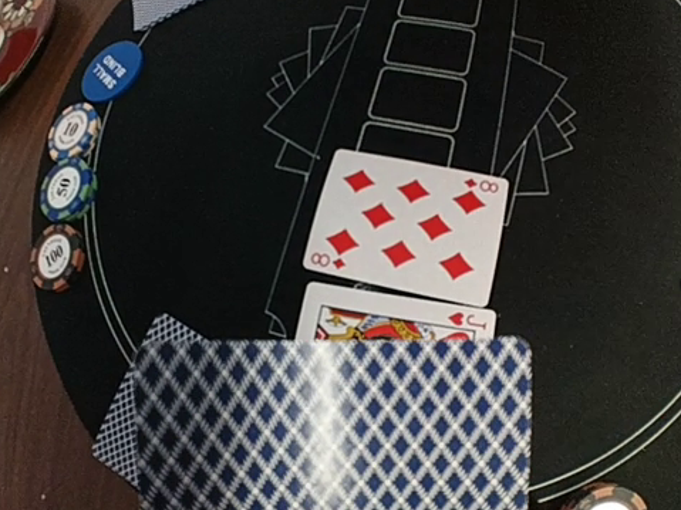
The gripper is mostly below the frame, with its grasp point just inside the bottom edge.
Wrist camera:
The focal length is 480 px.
Lining my fingers up with the blue disc at 114,70 takes a sideways move of 0.155 meters to the left.
The blue disc at 114,70 sits 0.275 meters from the camera.
On the wrist cam picture, the blue disc at 114,70 is away from where the fingers aim, vertically, by 0.082 meters up.
